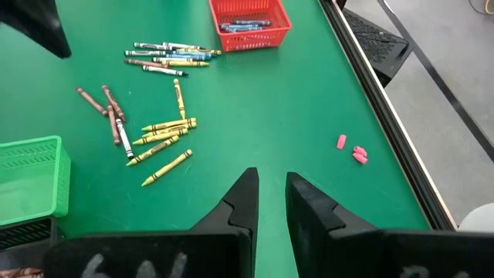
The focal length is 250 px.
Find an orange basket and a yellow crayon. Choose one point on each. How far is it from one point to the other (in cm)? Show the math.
Orange basket: at (268, 35), depth ≈ 51.6 cm
Yellow crayon: at (187, 154), depth ≈ 41.1 cm
Difference across the image ≈ 27.5 cm
Depth difference = 51.6 - 41.1 = 10.5 cm
Distance = √(difference across the image² + depth difference²) = √(27.5² + 10.5²) = 29.4 cm
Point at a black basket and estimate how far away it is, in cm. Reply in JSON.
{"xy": [28, 236], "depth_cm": 31.9}
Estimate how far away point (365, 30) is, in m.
1.05
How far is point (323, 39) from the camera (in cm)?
58.5
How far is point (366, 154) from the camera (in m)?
0.44
